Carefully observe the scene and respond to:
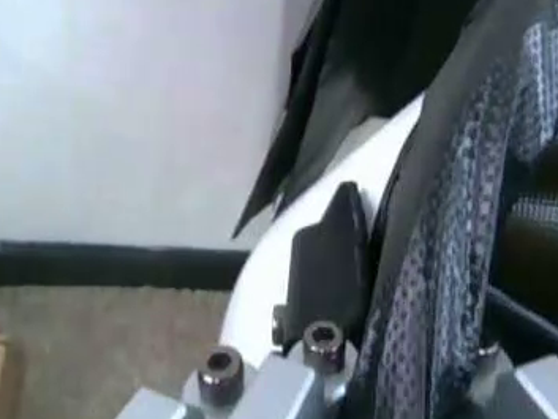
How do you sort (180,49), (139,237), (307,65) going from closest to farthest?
(307,65)
(180,49)
(139,237)

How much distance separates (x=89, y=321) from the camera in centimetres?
54.4

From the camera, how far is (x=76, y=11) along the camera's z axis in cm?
37.6

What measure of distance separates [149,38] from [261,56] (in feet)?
0.278

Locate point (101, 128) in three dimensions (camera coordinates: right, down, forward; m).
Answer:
(-0.146, -0.050, 0.441)

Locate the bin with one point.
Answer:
(260, 280)

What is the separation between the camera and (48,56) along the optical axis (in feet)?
1.299

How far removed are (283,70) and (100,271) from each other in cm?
26.4

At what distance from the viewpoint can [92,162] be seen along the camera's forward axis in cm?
46.2

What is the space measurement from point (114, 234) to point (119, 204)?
1.40 inches

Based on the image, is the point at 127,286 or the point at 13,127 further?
the point at 127,286

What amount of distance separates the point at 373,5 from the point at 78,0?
22.1 cm

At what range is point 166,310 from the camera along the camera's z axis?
0.565 meters

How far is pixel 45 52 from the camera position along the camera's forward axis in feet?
1.294

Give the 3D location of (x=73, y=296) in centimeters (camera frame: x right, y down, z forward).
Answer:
(-21.3, 6.9, 55.4)

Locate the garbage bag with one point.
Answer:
[454,245]

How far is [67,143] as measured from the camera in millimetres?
447

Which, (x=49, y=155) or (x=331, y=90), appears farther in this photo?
(x=49, y=155)

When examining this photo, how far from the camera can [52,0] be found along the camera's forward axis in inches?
14.62
